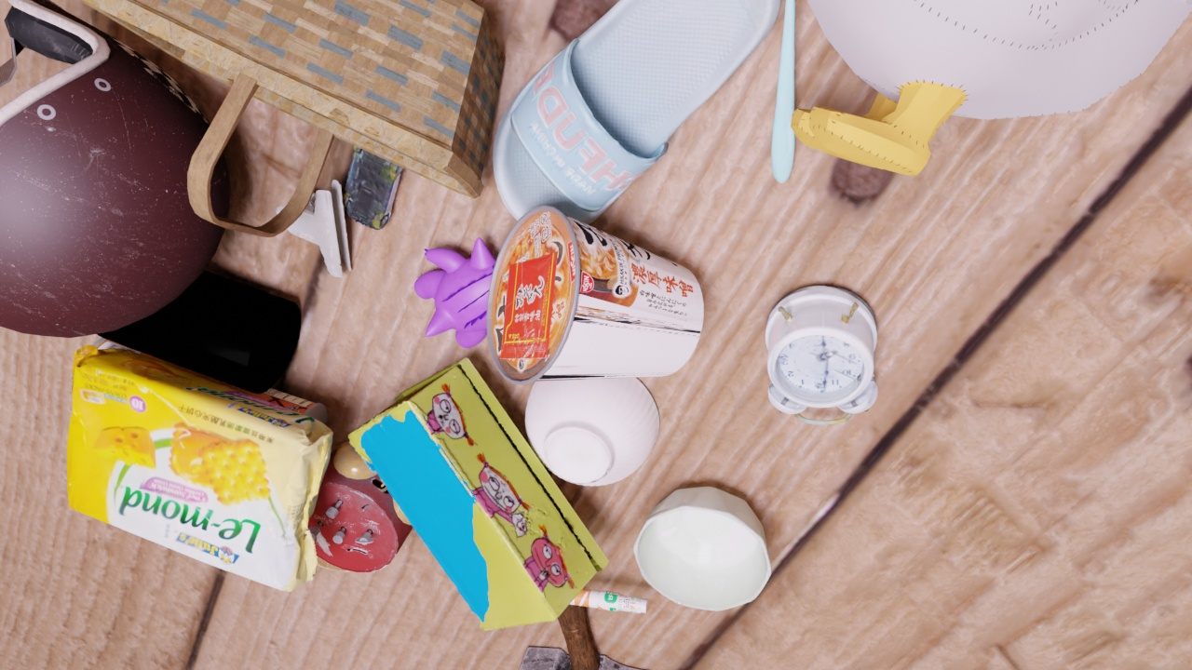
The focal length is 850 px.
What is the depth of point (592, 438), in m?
0.69
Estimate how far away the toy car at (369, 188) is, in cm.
66.9
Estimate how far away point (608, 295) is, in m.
0.55
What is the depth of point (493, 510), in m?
0.70
